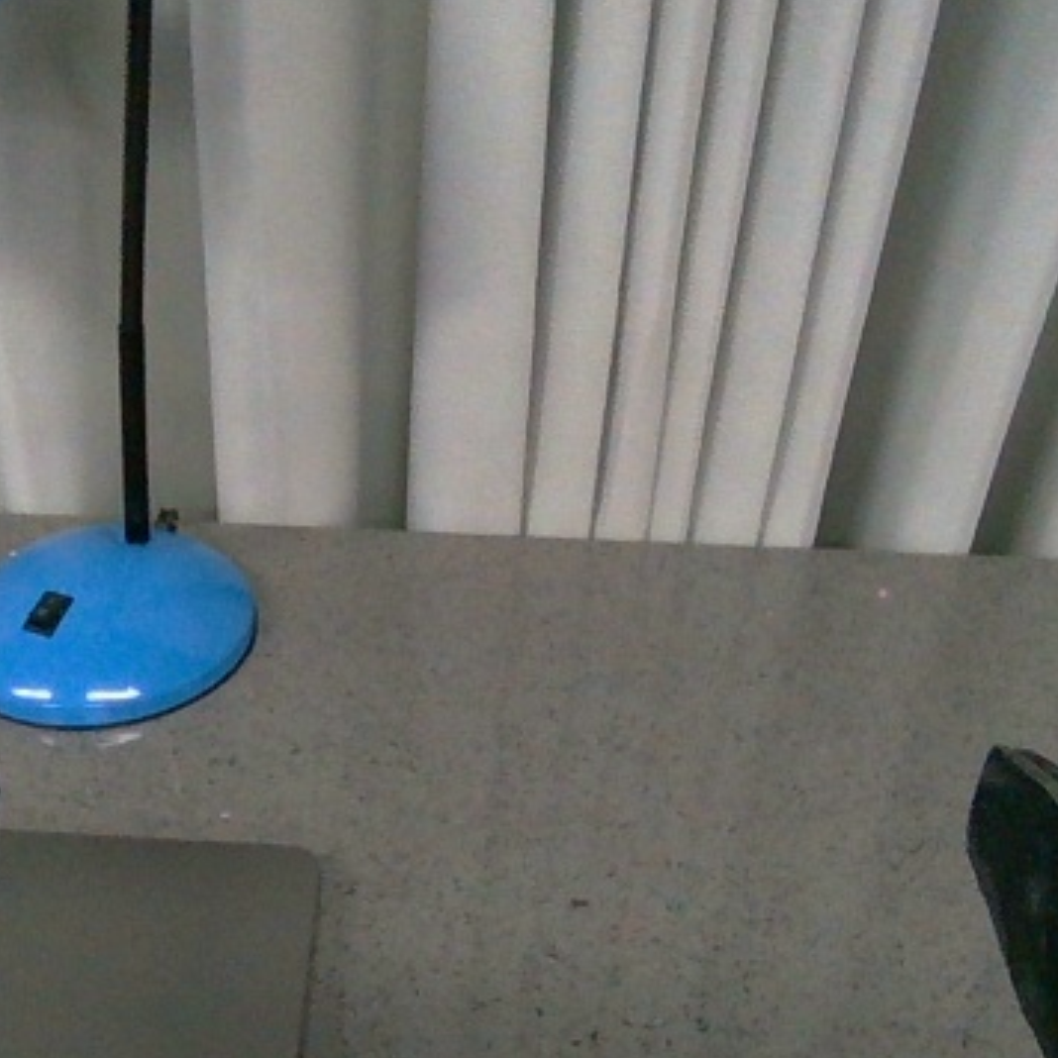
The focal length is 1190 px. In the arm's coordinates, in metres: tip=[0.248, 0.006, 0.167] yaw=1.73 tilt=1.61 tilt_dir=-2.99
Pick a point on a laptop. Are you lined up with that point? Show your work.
Laptop: pixel (147, 1011)
Going straight down, the gripper lands: below the image
Error right in the image: about -0.082 m
Error up in the image: about 0.176 m
Image right, in the arm's axes = (cos(yaw), sin(yaw)) = (cos(1.73), sin(1.73)) = (-0.159, 0.987)
Image up, in the arm's axes = (-sin(yaw), cos(yaw)) = (-0.987, -0.159)
Move = error right * image right + error up * image up = -0.082 * (-0.159, 0.987) + 0.176 * (-0.987, -0.159) = (-0.161, -0.109) m
Goal = tip + move = (0.248, 0.006) + (-0.161, -0.109) = (0.087, -0.103) m
Distance to move = sqrt((-0.161)^2 + (-0.109)^2) = 0.194 m
Lined up (within 0.02 m)? 0.194 >= 0.02, so no
